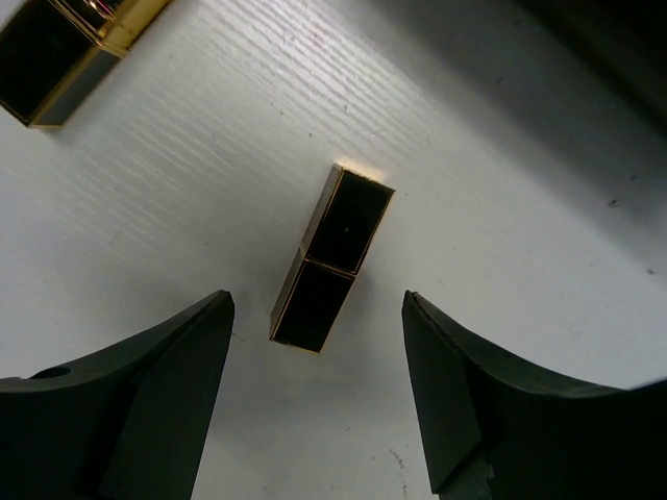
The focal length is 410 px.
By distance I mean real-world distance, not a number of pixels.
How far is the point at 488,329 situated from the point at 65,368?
0.18 metres

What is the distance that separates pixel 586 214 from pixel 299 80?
0.467 ft

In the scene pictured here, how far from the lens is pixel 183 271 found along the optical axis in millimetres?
171

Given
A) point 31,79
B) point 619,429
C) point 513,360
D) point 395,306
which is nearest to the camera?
point 619,429

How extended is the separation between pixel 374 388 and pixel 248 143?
0.419 feet

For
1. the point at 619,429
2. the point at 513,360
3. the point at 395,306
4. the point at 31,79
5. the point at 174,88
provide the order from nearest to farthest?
the point at 619,429 < the point at 513,360 < the point at 31,79 < the point at 174,88 < the point at 395,306

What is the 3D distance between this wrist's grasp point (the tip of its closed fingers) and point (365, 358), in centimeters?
5.9

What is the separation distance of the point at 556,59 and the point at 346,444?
200 mm

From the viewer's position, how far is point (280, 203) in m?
0.17

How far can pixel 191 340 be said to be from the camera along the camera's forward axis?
0.356 feet

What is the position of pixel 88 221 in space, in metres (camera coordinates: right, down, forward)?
(-0.098, -0.014, 0.161)

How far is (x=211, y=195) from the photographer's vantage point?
0.16 metres

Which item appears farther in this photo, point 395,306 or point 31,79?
point 395,306

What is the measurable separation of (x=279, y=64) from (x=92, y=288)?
0.388 ft

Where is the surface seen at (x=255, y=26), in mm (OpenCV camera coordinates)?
(-29, -84, 149)

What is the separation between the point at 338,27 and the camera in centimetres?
15.2

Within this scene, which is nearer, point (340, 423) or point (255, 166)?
point (255, 166)

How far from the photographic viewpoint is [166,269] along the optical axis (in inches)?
6.69

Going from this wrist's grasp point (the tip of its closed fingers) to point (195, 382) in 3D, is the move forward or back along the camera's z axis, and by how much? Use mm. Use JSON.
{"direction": "back", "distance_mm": 37}

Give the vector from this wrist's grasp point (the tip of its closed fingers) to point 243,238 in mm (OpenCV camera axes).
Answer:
(-31, -24, 21)

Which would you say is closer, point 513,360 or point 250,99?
point 513,360

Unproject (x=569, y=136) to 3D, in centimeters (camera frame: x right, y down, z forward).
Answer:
(10.3, -5.2, 17.6)

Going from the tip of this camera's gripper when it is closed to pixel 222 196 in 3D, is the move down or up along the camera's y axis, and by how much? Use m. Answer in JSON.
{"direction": "up", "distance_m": 0.041}

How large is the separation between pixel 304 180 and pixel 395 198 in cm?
3.9

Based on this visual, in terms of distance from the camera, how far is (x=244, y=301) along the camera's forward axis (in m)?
0.18

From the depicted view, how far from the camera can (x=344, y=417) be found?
202mm

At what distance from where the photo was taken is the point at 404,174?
0.563 ft
